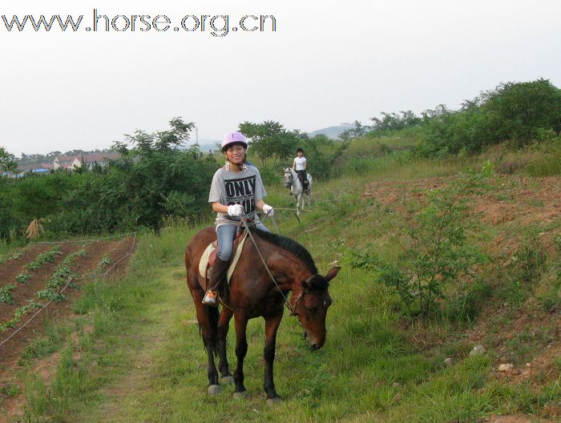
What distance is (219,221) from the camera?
6.14 meters

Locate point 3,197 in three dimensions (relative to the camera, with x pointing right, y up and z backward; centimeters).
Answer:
(-1004, 51, -2072)

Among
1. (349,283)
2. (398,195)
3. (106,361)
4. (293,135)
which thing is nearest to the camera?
(106,361)

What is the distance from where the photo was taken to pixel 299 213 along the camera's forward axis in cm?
1712

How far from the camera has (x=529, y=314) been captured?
18.5ft

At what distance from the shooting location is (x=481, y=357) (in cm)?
525

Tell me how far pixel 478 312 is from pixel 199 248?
324 cm

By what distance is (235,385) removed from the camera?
5.95 meters

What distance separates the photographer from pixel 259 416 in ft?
17.3

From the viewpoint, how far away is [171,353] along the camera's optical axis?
23.9ft

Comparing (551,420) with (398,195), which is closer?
(551,420)

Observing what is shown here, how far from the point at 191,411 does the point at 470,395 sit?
2.57 m

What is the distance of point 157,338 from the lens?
812 cm

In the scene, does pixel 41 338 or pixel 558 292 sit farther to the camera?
pixel 41 338

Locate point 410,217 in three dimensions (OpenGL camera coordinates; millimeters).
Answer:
(2604, -120, -11422)

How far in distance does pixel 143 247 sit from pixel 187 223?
10.4ft

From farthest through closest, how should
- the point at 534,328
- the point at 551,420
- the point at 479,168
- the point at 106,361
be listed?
the point at 479,168, the point at 106,361, the point at 534,328, the point at 551,420

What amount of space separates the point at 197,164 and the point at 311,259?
15.7m

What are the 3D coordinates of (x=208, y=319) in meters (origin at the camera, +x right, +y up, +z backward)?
(-0.82, -1.23, -6.52)

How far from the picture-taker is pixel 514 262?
21.9 feet

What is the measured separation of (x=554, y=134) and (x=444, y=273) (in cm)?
1285

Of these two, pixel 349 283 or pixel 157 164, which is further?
pixel 157 164

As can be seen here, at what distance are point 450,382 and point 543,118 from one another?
52.4 feet
